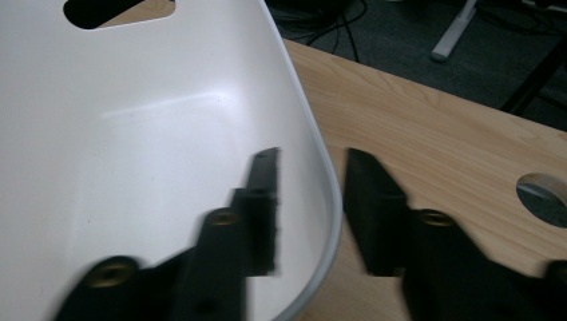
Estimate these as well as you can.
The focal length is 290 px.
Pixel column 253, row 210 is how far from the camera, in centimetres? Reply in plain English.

The distance from the camera to pixel column 253, row 210 is 7.6 cm.

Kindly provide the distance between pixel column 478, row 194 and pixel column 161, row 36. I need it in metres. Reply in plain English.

The distance separating pixel column 478, row 194 and pixel column 161, row 36 is roughly 0.298 m.

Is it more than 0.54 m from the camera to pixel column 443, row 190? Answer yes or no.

No.

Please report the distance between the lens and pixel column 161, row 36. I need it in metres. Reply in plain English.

From where the picture was taken, pixel column 161, row 36 is about 0.249 m away.

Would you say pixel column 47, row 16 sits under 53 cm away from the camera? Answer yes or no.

Yes.

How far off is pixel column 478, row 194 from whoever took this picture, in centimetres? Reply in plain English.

Pixel column 478, row 194 lies at roughly 23.7 cm from the camera.

